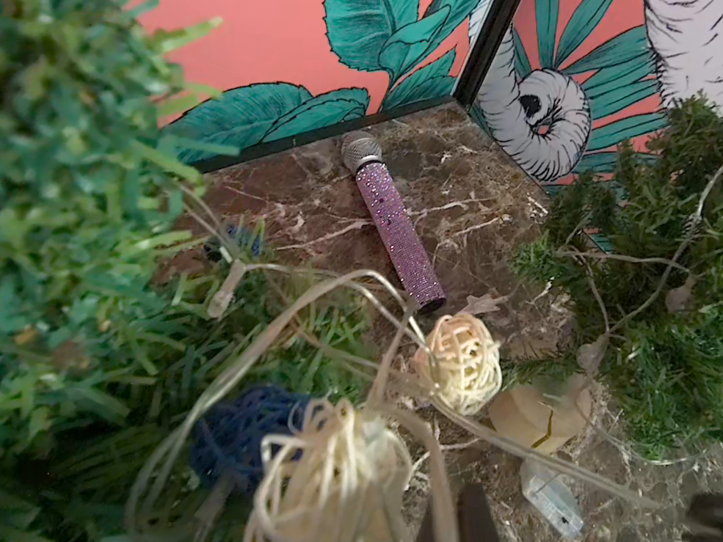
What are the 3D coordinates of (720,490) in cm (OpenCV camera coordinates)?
(39.7, 22.9, 50.0)

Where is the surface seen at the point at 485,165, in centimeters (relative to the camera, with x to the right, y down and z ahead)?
(19.2, -15.3, 72.7)

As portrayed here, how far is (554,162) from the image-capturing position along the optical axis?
771 millimetres

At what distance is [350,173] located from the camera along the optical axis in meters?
0.65

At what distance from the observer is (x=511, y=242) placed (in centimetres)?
64.3

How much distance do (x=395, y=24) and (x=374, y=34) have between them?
3.7 centimetres

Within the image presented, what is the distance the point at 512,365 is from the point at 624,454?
202 millimetres

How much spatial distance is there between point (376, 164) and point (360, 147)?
0.096ft

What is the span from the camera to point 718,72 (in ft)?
1.74

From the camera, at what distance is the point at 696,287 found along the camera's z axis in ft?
0.87

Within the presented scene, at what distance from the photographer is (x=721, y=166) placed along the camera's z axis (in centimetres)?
26.7

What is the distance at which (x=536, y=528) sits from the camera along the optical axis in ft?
1.46

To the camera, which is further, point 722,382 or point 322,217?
point 322,217

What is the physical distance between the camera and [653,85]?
0.60 m

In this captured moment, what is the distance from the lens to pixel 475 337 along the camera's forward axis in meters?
0.16

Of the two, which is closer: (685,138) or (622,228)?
(685,138)

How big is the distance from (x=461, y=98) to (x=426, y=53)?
0.461ft

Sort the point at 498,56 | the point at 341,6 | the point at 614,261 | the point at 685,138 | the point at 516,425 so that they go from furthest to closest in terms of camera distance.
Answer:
1. the point at 498,56
2. the point at 341,6
3. the point at 516,425
4. the point at 614,261
5. the point at 685,138

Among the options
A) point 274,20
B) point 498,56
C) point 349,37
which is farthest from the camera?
point 498,56

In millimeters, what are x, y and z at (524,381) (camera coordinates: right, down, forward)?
(142, 89, 415)

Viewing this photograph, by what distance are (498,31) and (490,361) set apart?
2.402 ft

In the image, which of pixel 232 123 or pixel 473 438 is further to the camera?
pixel 232 123

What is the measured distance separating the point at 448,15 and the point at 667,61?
1.038ft
